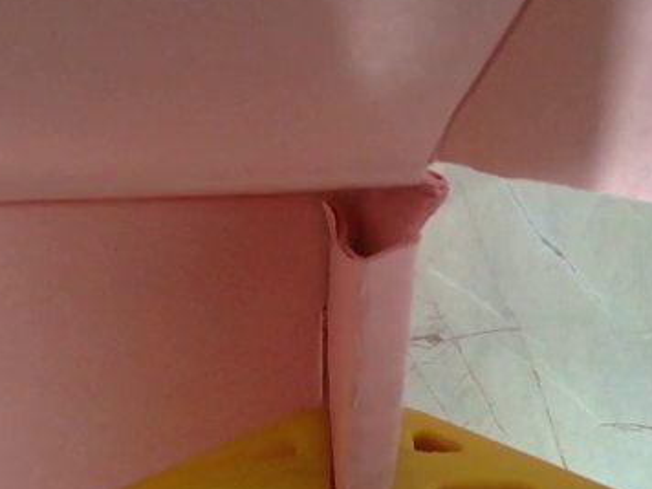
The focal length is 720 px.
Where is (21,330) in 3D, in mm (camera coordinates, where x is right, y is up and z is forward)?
(-44, -12, 105)

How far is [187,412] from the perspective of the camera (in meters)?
0.109

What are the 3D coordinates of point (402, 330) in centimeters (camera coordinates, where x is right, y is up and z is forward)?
(0.7, -0.8, 7.0)

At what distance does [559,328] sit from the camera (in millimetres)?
115

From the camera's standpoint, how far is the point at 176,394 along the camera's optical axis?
0.108 m

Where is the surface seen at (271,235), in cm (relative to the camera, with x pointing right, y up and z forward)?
(-0.8, 0.1, 10.2)

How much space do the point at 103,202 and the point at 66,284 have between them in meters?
0.013

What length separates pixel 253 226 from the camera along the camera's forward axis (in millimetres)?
102

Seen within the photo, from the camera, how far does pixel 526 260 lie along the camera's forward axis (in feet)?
0.363

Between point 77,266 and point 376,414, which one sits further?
point 77,266

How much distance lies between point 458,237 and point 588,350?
3.1 cm

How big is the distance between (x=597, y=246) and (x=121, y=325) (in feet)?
0.242

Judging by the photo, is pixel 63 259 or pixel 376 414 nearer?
pixel 376 414

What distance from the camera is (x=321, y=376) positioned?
10.8 cm

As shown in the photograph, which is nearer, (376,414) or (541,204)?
(376,414)

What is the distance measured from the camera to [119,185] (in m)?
0.100

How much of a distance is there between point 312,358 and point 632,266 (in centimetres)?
5.4

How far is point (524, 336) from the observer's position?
0.371 feet

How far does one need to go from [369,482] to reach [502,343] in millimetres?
48

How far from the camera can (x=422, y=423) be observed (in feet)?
0.283
